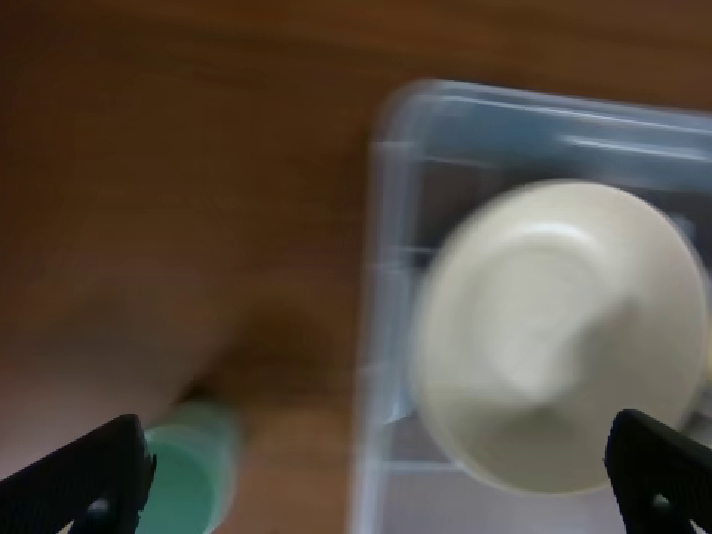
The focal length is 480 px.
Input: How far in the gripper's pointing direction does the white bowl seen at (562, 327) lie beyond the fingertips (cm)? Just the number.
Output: 22.9
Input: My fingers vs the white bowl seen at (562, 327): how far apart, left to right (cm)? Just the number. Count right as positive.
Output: +13.1
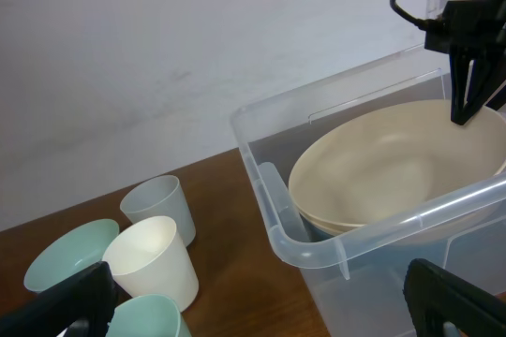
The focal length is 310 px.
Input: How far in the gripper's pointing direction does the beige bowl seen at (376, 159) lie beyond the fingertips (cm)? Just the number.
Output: 26.5
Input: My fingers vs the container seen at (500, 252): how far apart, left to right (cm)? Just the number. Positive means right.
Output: +16.0
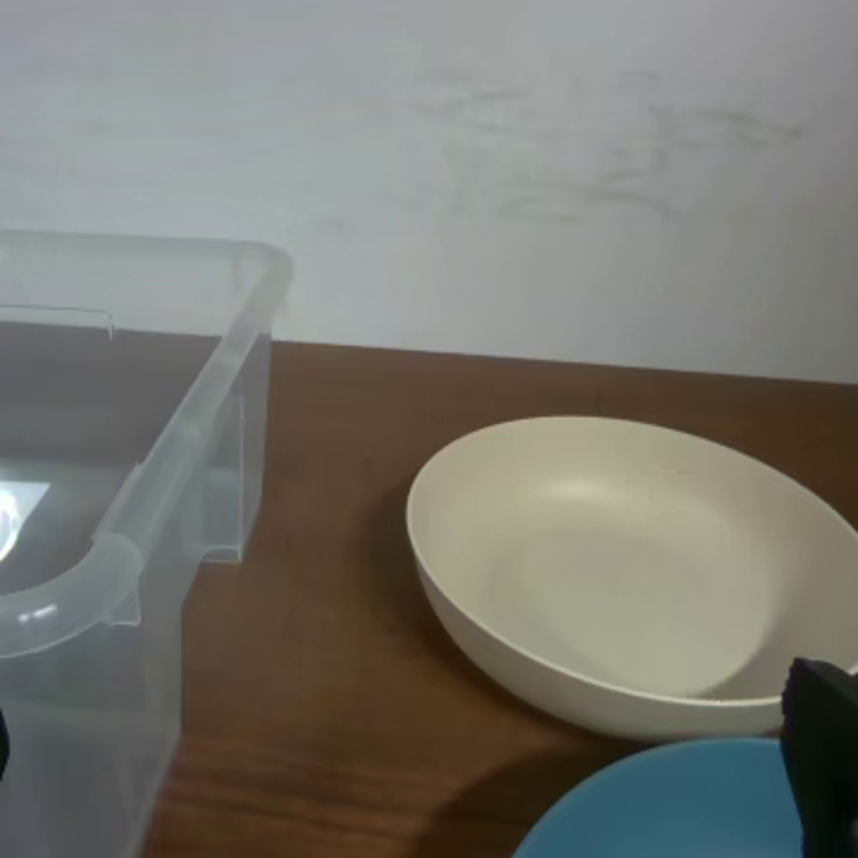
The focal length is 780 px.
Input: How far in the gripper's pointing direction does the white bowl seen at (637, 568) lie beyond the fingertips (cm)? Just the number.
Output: 25.4
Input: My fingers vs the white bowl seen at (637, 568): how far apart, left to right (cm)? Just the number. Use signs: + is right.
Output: +13.1
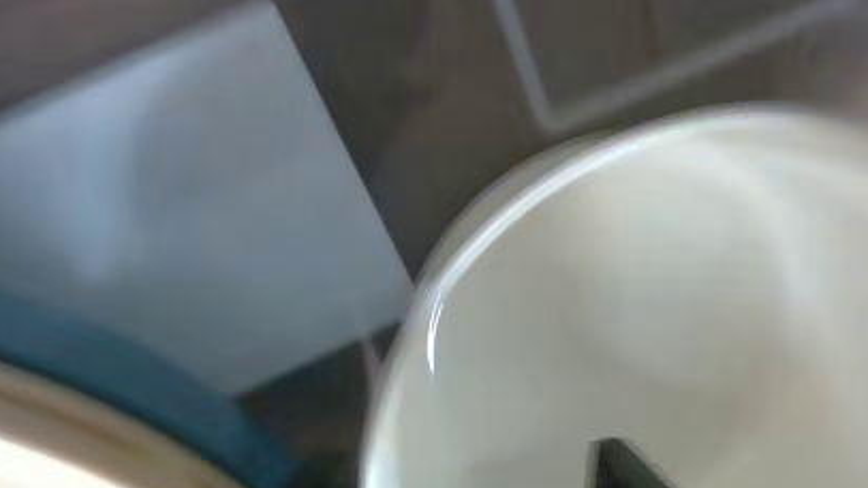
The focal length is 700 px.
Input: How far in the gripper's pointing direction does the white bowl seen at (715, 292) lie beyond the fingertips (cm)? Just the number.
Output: 6.8
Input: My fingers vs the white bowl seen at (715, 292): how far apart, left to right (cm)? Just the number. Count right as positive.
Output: +5.6
